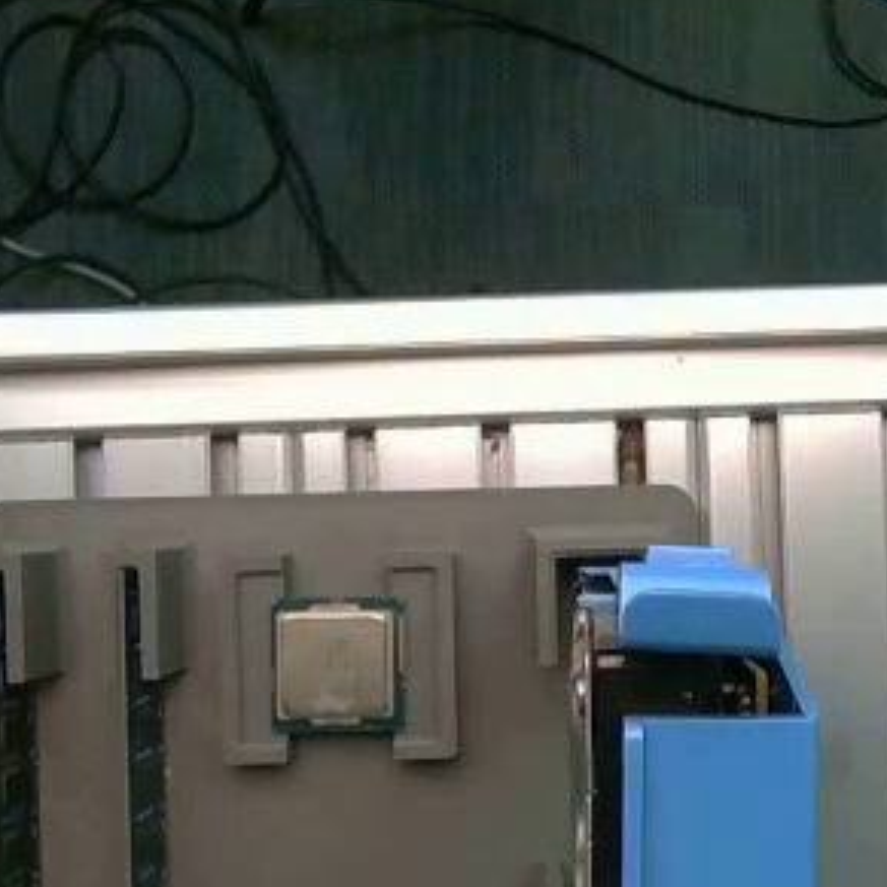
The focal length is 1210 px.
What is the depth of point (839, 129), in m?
1.209
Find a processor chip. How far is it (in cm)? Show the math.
Pixel: (339, 650)
Edges: (339, 602), (339, 730)
Span in the image = 730 - 602 = 128 px
True span ~ 3.6 cm
Depth = focal length * true span / span in the image = 1210 * 3.6 / 128 = 34.0 cm
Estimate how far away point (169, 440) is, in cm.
35.2
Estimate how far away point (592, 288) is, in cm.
119.4
